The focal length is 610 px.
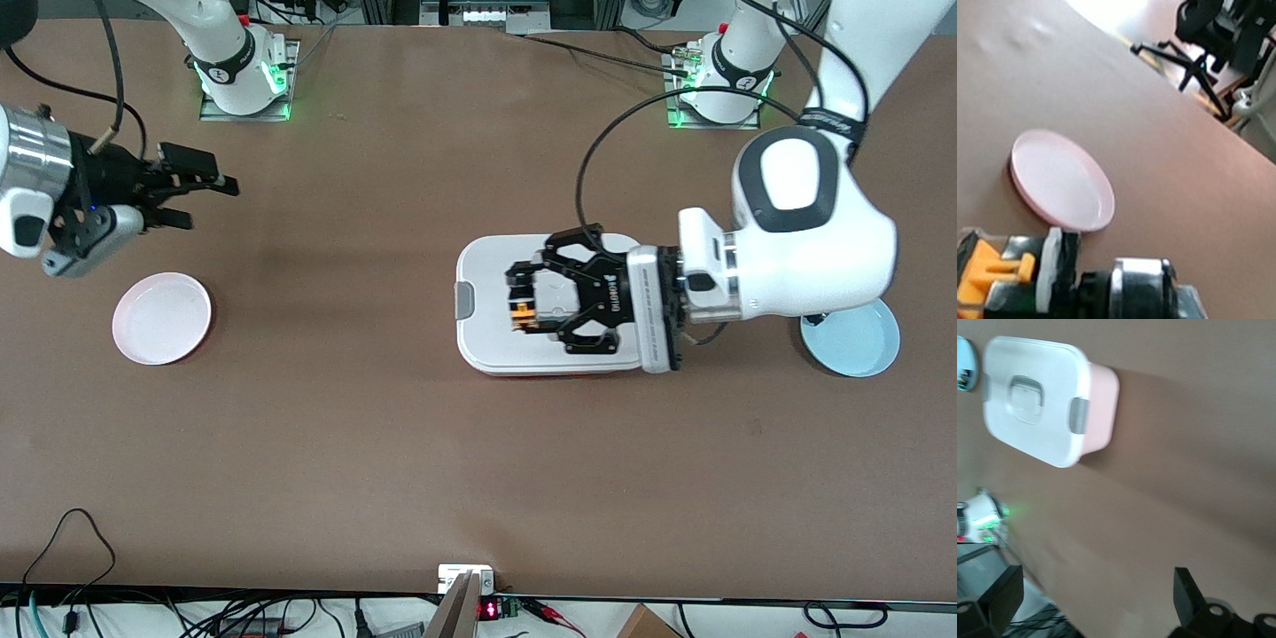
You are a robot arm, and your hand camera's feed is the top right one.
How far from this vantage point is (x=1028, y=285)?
0.133 meters

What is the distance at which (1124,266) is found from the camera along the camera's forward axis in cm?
14.5

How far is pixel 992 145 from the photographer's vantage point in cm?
91.2

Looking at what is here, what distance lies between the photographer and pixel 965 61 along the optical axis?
3.322 ft

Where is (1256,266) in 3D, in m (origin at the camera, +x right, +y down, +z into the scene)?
(0.257, 0.194, 1.183)

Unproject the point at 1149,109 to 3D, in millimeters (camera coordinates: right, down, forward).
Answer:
(71, -113, 1354)

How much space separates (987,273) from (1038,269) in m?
0.011

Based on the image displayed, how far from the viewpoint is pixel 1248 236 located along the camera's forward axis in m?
1.243

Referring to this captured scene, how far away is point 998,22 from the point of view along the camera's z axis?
1.176m

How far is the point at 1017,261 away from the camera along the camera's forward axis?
13.9 cm

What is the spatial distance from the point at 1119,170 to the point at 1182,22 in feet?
1.943

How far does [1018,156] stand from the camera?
90.8 centimetres

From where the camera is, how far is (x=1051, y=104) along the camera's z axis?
1101 millimetres

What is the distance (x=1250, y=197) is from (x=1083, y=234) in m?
0.568

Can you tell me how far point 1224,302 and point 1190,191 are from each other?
0.250 meters

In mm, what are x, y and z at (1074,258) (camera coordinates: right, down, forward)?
(-10, 23, 145)
